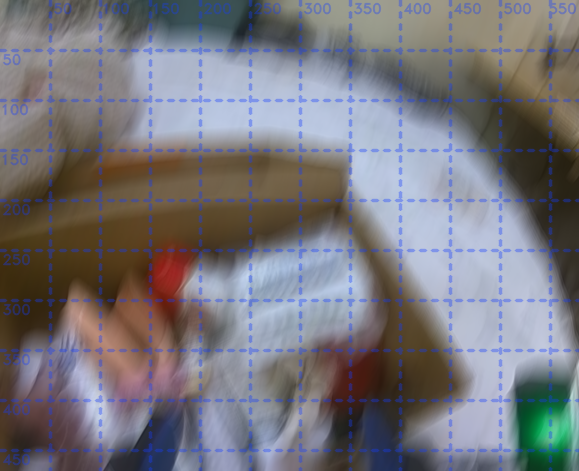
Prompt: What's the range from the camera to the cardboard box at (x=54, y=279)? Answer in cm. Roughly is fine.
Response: 22 cm

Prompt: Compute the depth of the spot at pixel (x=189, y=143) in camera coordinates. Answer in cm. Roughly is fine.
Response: 47 cm

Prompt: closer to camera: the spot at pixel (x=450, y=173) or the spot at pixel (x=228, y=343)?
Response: The spot at pixel (x=228, y=343)

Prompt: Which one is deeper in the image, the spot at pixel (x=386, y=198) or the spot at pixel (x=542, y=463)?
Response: The spot at pixel (x=386, y=198)

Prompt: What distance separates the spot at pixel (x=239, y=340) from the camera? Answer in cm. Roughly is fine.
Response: 21 cm

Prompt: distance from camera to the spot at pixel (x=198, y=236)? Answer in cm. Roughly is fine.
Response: 26 cm

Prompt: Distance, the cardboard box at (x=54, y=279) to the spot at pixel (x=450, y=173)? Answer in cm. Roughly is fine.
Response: 63 cm

